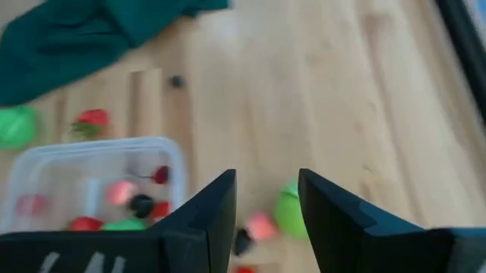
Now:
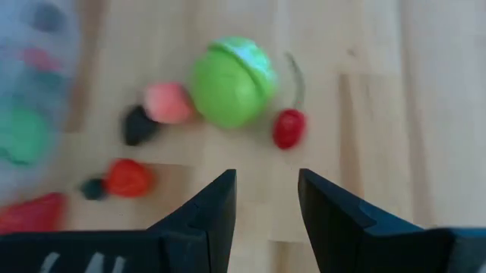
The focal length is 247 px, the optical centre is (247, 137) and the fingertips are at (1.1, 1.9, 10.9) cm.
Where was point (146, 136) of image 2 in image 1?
[247, 248]
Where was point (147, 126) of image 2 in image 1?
[247, 241]
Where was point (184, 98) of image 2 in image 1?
[270, 222]
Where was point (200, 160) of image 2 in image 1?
[284, 258]
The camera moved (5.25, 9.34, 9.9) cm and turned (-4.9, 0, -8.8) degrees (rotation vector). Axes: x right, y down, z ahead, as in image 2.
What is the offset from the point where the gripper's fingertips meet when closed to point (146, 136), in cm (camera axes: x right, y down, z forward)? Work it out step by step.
Match in image 1: (247, 248)
Lens distortion: small
Corrected for the turn = (247, 248) rotated by (4.9, 0, 8.8) degrees = (232, 222)
Disparity in x = 232 - 146 = 86 px
Pixels from centre = 232 - 247 = -15 px
Depth = (focal length × move right - pixels from centre × move ahead) / disparity = (247 × 5.25 - (-15) × 9.9) / 86 = (1296.75 - (-148.5)) / 86 = 1445.25 / 86 = 16.8 cm
Right of the camera = (x - centre x) × depth / focal length = (146 - 247) × 16.8 / 247 = -6.9 cm
Down from the camera = (y - centre y) × depth / focal length = (136 - 137) × 16.8 / 247 = -0.1 cm
Offset = (right, down, depth) - fingertips = (-6.9, -0.1, 16.8) - (1.1, 1.9, 10.9) = (-8.0, -2.0, 5.9) cm
If I closed now, would that point be between the fingertips? no
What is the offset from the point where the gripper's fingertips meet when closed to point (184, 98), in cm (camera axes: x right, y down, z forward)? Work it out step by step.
Match in image 1: (270, 222)
Lens distortion: small
Corrected for the turn = (270, 222) rotated by (4.9, 0, 8.8) degrees = (258, 201)
Disparity in y = 201 - 98 = 103 px
Pixels from centre = 201 - 137 = 64 px
Depth = (focal length × move down - pixels from centre × move ahead) / disparity = (247 × 9.34 - 64 × 9.9) / 103 = (2306.98 - 633.6) / 103 = 1673.38 / 103 = 16.2 cm
Right of the camera = (x - centre x) × depth / focal length = (184 - 247) × 16.2 / 247 = -4.1 cm
Down from the camera = (y - centre y) × depth / focal length = (98 - 137) × 16.2 / 247 = -2.6 cm
Offset = (right, down, depth) - fingertips = (-4.1, -2.6, 16.2) - (1.1, 1.9, 10.9) = (-5.2, -4.5, 5.3) cm
If I closed now, would that point be between the fingertips? no
